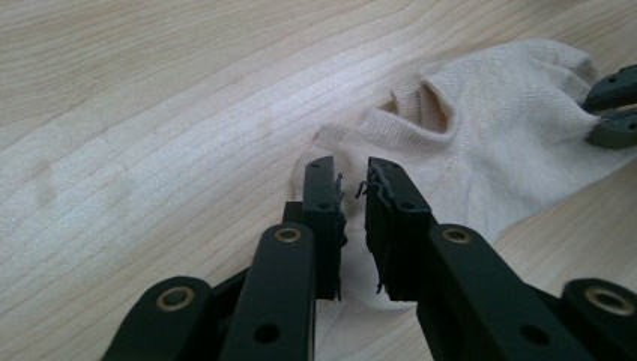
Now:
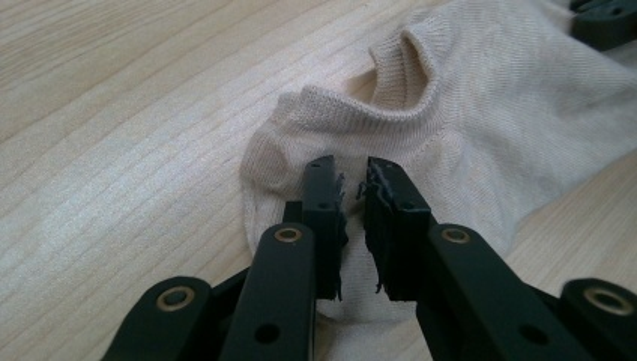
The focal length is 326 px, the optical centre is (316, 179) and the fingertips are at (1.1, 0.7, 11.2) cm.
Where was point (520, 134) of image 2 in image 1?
[510, 161]
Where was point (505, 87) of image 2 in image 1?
[501, 124]
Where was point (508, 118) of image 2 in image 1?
[502, 148]
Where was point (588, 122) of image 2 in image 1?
[567, 152]
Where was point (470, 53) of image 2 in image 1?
[473, 98]
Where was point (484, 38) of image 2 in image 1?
[484, 86]
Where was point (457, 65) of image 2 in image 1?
[463, 107]
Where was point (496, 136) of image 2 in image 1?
[491, 162]
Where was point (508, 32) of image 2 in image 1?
[502, 82]
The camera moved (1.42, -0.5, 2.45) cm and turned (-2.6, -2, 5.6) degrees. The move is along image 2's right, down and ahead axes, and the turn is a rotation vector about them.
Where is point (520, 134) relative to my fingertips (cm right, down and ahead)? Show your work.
Same point in image 1: (510, 161)
Lens distortion: small
Corrected for the turn = (510, 161) rotated by (2.6, 2, -5.6) degrees = (523, 126)
Parallax in y = 126 − 134 = -8 px, too small to triangulate
Estimated depth ≈ 11.5 cm
Right of the camera = (x − centre x) × depth / focal length = (520 − 316) × 11.5 / 326 = 7.2 cm
Down from the camera = (y − centre y) × depth / focal length = (134 − 179) × 11.5 / 326 = -1.6 cm
Offset = (right, down, depth) − fingertips = (7.2, -1.6, 11.5) − (1.1, 0.7, 11.2) = (6.1, -2.3, 0.3) cm
Between the fingers? no
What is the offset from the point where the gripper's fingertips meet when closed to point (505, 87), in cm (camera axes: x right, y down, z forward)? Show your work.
Same point in image 1: (501, 124)
Lens distortion: small
Corrected for the turn = (501, 124) rotated by (2.6, 2, -5.6) degrees = (511, 88)
Parallax in x = 511 − 505 = 6 px, too small to triangulate
Estimated depth ≈ 11.3 cm
Right of the camera = (x − centre x) × depth / focal length = (505 − 316) × 11.3 / 326 = 6.6 cm
Down from the camera = (y − centre y) × depth / focal length = (87 − 179) × 11.3 / 326 = -3.2 cm
Offset = (right, down, depth) − fingertips = (6.6, -3.2, 11.3) − (1.1, 0.7, 11.2) = (5.5, -3.9, 0.1) cm
Between the fingers? no
